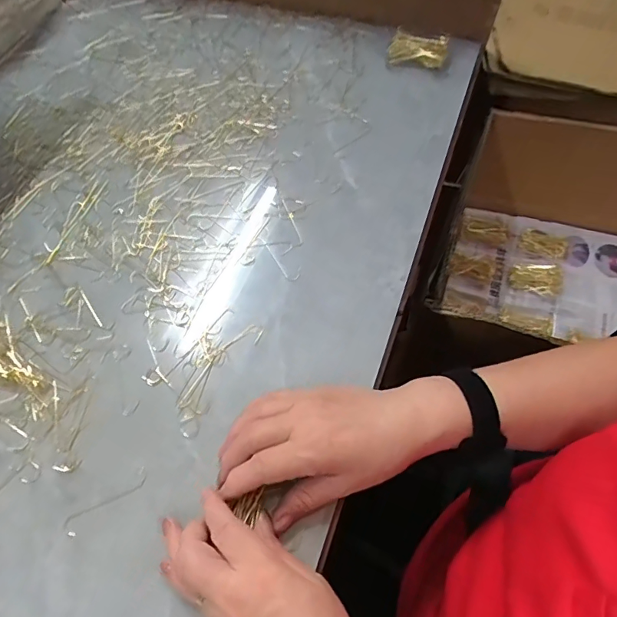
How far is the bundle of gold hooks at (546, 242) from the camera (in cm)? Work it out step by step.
Endpoints: (518, 240), (567, 250)
True size ≈ 7.6 cm
Size in pixels = √((567 - 518)² + (250 - 240)²) = 50 px
Focal length ≈ 450 px
Depth = focal length · true size / size in pixels = 450 · 7.6 / 50 = 68.4 cm
